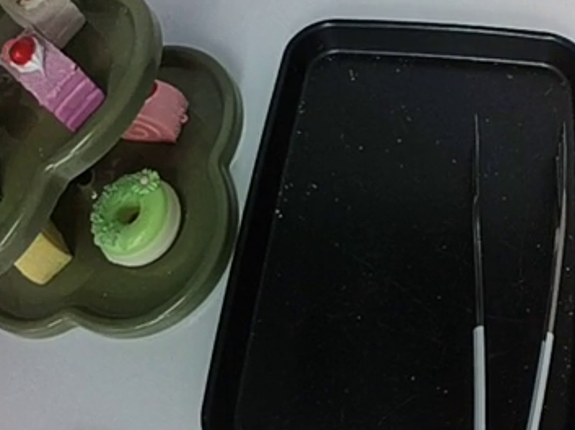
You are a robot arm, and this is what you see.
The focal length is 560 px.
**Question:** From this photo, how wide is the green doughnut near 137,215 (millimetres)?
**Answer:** 67 mm

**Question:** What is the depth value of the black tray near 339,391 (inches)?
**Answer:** 13.6 in

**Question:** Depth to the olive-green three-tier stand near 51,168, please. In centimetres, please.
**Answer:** 26.6 cm

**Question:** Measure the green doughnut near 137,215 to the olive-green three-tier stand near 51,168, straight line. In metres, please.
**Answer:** 0.136 m

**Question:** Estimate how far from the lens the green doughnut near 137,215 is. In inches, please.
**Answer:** 15.7 in

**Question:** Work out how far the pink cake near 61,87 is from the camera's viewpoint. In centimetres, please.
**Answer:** 26.1 cm

